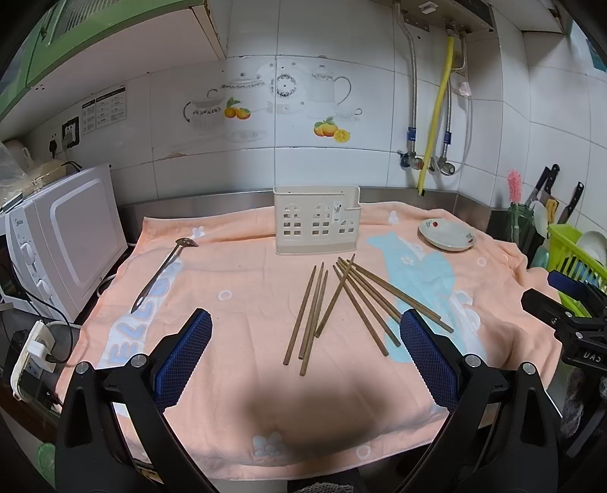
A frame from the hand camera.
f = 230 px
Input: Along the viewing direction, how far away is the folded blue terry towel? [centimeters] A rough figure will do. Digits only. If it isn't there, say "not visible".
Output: not visible
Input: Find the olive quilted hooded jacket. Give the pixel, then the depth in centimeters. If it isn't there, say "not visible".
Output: not visible
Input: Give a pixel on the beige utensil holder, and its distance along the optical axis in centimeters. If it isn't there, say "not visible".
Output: (317, 223), 50 cm
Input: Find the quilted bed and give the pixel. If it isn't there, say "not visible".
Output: not visible
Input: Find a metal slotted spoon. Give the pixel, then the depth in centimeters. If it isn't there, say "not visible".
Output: (147, 291), 37 cm
